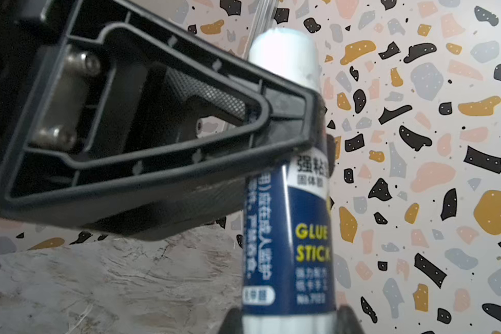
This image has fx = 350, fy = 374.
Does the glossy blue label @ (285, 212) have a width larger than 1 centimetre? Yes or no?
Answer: yes
